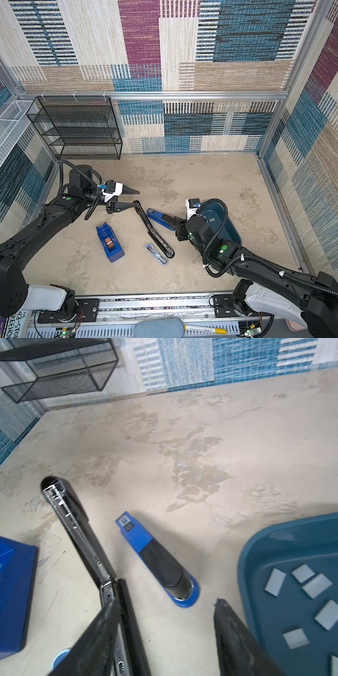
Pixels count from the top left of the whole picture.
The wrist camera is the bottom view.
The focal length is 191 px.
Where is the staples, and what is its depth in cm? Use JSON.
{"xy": [329, 614], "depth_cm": 18.5}
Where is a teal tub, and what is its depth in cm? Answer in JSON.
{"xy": [250, 548], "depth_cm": 18.1}
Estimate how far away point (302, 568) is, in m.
0.21
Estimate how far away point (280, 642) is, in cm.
18.7
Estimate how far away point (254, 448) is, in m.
0.33
